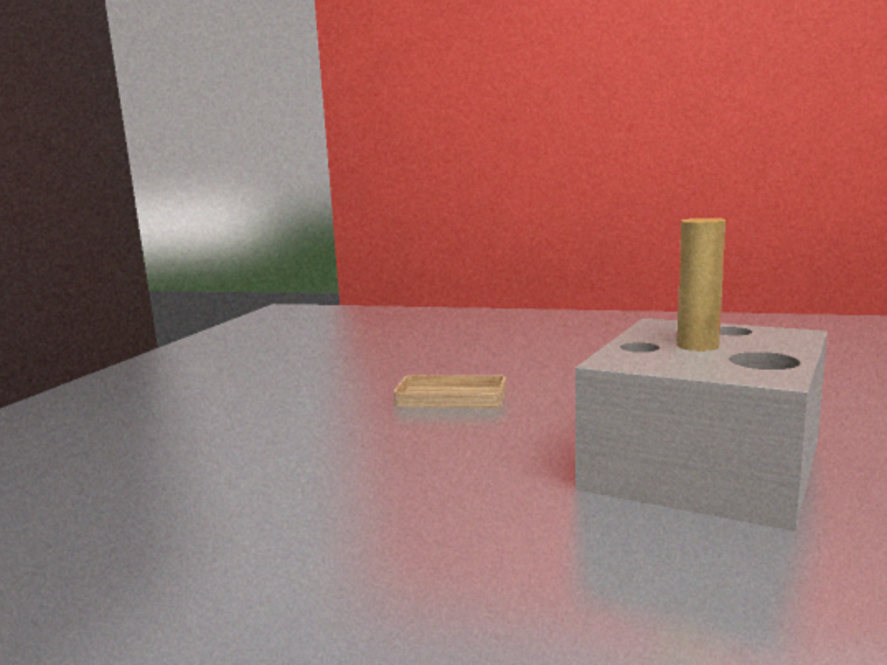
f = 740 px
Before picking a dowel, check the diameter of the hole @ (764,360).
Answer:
0.032m
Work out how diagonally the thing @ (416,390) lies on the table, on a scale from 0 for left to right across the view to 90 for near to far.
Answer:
10 degrees
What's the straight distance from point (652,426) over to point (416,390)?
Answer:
0.226m
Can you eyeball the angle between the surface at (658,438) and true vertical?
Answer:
0 degrees
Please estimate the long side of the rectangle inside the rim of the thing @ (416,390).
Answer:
0.070m
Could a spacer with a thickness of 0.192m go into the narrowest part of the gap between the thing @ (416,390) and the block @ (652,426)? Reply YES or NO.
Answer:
NO
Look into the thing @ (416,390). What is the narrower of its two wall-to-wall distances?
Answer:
0.039m
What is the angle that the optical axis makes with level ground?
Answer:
13 degrees
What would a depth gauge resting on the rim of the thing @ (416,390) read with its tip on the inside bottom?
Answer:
0.008m
